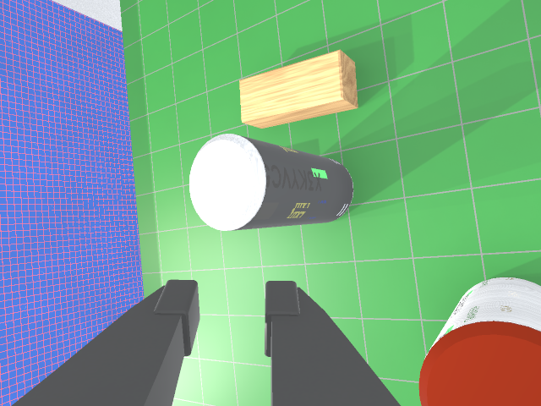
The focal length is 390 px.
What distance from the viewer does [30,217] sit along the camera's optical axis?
1.999 ft

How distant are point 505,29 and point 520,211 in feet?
0.390

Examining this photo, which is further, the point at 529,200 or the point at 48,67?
the point at 48,67

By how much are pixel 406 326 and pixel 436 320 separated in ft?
0.073

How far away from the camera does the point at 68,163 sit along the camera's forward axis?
0.674 metres

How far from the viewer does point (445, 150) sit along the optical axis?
0.272 m

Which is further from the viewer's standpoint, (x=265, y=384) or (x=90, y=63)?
(x=90, y=63)

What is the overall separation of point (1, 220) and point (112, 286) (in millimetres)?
218

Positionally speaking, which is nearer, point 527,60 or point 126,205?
point 527,60

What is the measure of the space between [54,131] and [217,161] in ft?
1.878

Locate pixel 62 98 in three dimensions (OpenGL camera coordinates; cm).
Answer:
(-36.4, 18.3, -68.1)

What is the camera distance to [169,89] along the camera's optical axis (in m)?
0.421

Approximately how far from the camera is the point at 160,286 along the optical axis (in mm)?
426

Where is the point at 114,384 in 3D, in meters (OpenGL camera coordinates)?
(-0.029, -0.034, -0.073)

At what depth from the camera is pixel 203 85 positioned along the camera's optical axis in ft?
1.295

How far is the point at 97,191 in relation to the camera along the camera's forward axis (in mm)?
713

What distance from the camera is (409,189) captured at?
285 mm

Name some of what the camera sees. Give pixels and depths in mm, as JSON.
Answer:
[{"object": "can", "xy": [265, 185], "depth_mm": 198}, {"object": "block", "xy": [299, 90], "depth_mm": 297}]
